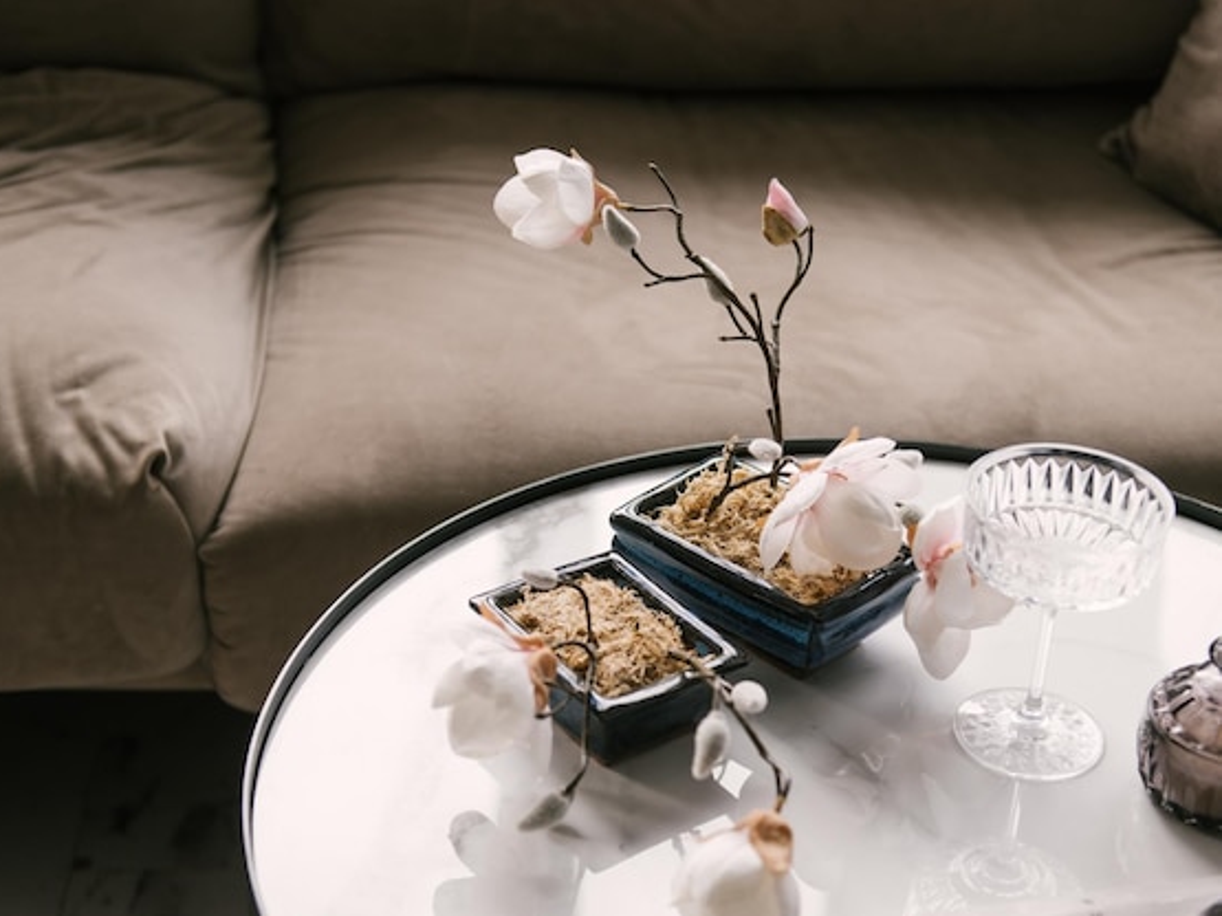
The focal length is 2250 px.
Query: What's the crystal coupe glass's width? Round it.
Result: The true width of the crystal coupe glass is 8 cm.
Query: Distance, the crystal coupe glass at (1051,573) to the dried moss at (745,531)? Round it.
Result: Taking depth into account, the crystal coupe glass at (1051,573) and the dried moss at (745,531) are 16 cm apart.
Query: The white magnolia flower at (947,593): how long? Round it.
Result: Based on the photo, the length of the white magnolia flower at (947,593) is estimated at 8 cm.
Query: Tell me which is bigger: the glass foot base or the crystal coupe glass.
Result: Of the glass foot base and the crystal coupe glass, the object with the longer maximum extent is the crystal coupe glass.
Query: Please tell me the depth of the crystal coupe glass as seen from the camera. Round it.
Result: Measured from the camera, the crystal coupe glass is 99 cm away.
